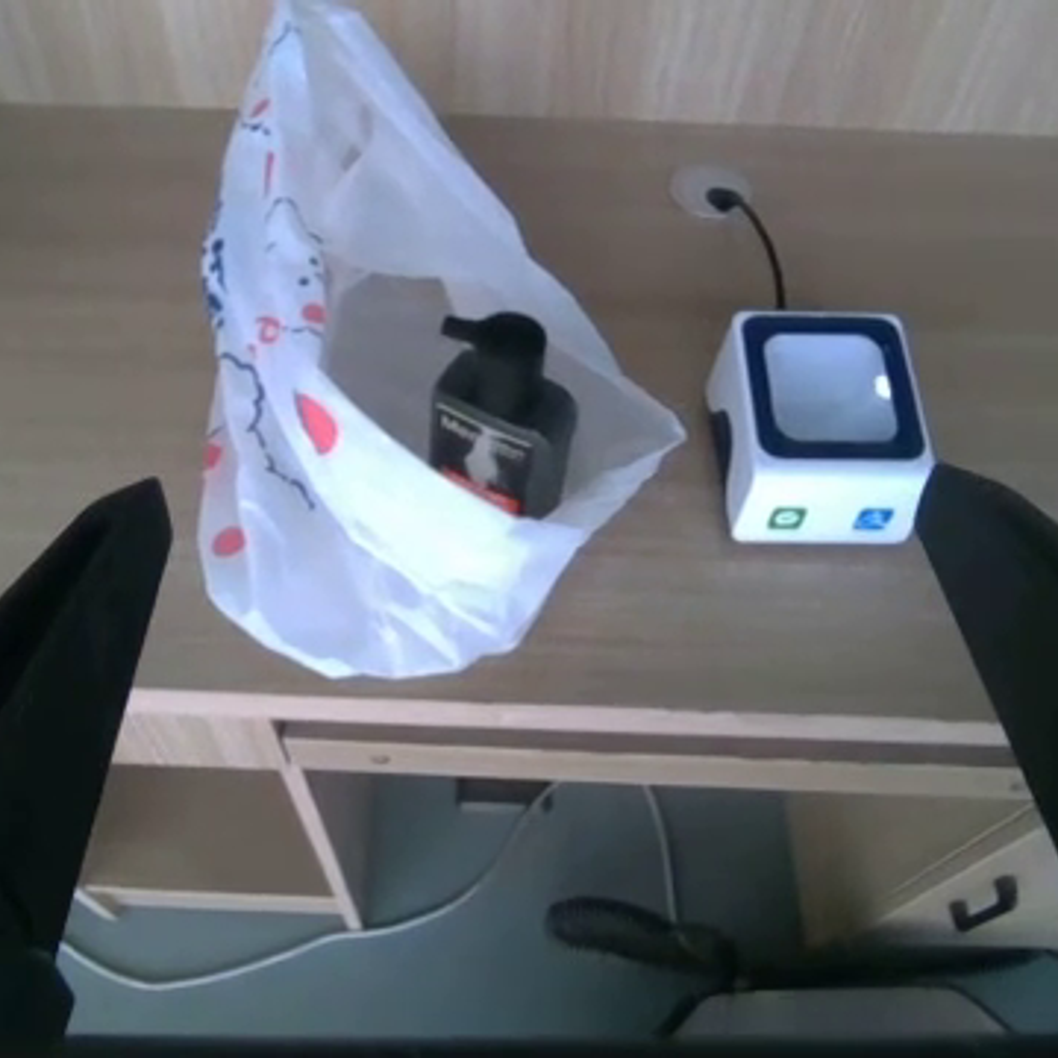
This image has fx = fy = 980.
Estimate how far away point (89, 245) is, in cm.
64.9
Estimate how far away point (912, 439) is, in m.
0.488
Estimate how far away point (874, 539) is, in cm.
51.3
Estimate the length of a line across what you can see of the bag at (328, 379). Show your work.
True span: about 22.5 cm
Opposite edges: (207, 474), (515, 233)
Span in pixels = sqrt((515 - 207)^2 + (474 - 233)^2) = 391 px
